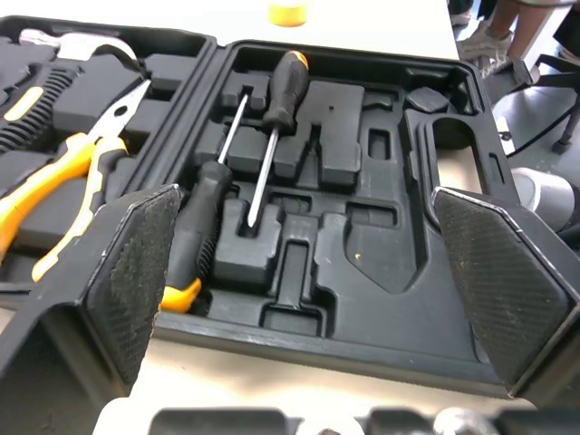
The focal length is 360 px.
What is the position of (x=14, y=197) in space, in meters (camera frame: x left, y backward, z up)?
(0.137, -0.175, 0.010)

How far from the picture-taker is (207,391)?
15.6 centimetres

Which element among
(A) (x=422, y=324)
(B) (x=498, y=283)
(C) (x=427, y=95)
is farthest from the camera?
(C) (x=427, y=95)

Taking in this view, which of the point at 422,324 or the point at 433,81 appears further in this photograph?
the point at 433,81

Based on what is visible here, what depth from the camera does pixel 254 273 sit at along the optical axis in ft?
0.534

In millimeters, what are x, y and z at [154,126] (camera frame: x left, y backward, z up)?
(81, -211, 54)

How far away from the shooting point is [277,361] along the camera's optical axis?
151mm

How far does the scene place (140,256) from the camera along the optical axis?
0.241ft

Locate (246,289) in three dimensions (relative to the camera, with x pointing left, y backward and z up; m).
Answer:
(0.020, -0.166, -0.034)

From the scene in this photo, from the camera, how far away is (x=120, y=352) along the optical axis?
6.6 centimetres

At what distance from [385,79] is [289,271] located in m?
0.178

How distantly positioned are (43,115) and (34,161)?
4.2 centimetres

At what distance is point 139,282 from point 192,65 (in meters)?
0.219

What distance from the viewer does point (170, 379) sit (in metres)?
0.158

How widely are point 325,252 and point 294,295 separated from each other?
26 millimetres

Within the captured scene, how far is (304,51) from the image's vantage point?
264 millimetres

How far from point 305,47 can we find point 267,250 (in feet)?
0.574

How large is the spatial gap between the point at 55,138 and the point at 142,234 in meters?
0.196

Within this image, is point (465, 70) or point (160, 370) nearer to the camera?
point (160, 370)

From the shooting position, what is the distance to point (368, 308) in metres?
0.151

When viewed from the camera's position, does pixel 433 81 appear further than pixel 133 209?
Yes

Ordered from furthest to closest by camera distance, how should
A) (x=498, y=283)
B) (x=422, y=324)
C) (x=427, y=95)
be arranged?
(x=427, y=95), (x=422, y=324), (x=498, y=283)

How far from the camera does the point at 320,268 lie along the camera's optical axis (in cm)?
16.3
